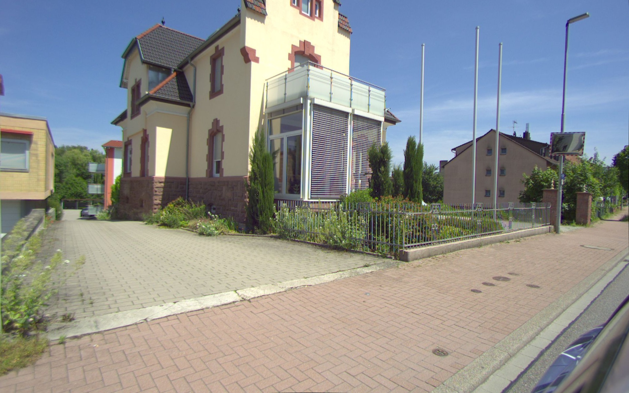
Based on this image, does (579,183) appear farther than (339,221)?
Yes

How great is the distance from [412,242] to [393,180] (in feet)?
14.0

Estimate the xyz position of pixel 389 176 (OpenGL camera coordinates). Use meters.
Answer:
(2.40, 0.48, -9.90)

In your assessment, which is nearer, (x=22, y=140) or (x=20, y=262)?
(x=20, y=262)

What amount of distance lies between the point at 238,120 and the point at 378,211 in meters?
7.73

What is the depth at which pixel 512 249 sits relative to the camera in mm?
8526

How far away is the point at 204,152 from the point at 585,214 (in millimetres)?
20115

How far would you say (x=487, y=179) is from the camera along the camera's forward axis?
1774 inches

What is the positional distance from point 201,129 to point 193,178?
2.50 metres

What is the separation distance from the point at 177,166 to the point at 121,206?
7920 mm

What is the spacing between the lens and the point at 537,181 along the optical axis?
19.6m

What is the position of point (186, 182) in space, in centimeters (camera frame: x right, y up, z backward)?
(-658, 53, -1728)

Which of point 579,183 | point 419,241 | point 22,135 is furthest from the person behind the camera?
point 579,183

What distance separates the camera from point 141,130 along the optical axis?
1864 centimetres

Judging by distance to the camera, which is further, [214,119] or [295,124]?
[214,119]

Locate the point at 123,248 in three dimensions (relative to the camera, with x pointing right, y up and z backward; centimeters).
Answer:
(-453, -131, -791)

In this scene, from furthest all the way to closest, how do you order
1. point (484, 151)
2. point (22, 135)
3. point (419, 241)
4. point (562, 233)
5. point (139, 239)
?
point (484, 151)
point (22, 135)
point (562, 233)
point (139, 239)
point (419, 241)

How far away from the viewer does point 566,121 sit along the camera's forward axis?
1285 cm

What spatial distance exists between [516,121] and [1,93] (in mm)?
55695

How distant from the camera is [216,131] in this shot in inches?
597

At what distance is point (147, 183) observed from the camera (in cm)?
1706

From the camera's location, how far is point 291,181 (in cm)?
1280

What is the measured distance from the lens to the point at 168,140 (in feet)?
55.3
